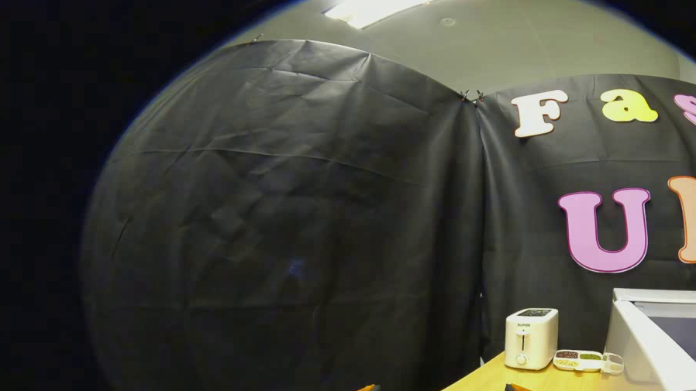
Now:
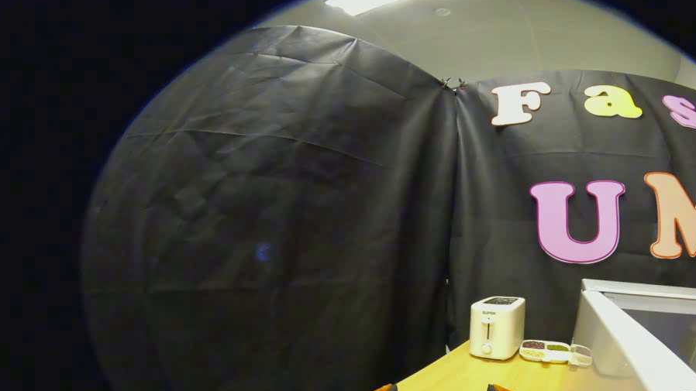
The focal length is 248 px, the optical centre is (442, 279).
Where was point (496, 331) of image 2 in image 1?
[530, 342]
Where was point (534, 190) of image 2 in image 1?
[562, 201]
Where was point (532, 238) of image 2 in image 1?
[563, 250]
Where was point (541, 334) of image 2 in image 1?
[575, 345]
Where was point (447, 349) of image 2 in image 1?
[482, 361]
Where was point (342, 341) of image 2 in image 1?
[381, 355]
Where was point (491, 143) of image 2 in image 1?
[516, 155]
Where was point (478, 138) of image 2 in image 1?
[503, 151]
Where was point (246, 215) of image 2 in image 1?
[284, 235]
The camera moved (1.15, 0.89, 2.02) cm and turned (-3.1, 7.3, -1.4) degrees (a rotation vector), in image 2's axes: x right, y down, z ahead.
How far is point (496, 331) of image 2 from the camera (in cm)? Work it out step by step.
Same point in image 1: (530, 342)
Lens distortion: too large to triangulate
Depth ≈ 61.9 cm
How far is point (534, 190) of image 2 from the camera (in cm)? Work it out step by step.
Same point in image 1: (562, 201)
Lens distortion: too large to triangulate
Depth ≈ 75.9 cm
